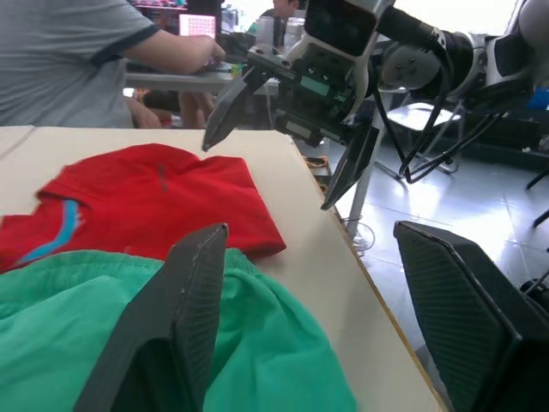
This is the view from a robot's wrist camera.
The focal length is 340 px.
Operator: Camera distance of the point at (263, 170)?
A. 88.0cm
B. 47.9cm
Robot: B
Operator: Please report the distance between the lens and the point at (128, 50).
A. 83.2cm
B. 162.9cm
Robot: A
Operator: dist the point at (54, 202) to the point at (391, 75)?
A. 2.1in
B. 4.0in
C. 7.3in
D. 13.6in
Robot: D
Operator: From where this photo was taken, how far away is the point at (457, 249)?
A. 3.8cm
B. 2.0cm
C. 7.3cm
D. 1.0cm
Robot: C
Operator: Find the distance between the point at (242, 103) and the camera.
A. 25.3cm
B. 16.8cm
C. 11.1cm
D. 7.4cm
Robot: A
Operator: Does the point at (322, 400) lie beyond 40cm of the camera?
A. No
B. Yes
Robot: A
